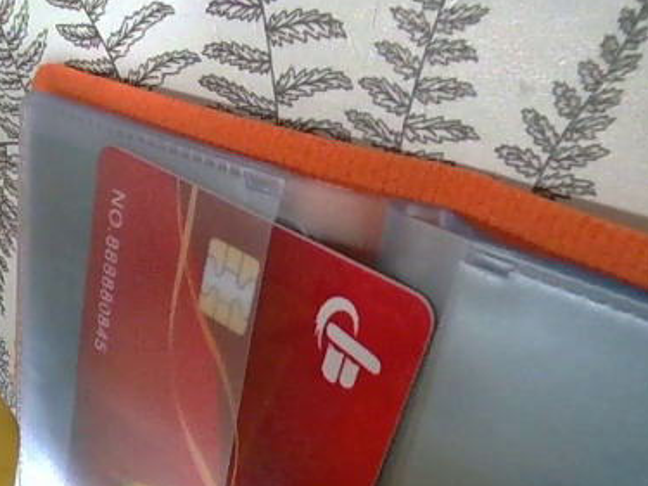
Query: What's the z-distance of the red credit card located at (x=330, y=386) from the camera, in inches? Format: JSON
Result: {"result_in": 3.2}
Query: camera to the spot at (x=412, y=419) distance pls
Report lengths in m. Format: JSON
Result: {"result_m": 0.077}
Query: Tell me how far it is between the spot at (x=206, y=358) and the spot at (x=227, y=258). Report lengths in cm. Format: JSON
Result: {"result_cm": 1.5}
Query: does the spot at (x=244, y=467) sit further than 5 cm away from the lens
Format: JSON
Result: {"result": true}
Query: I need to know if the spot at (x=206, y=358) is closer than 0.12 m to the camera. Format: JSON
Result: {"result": true}
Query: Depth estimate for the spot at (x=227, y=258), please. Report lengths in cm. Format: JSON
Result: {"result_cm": 8.6}
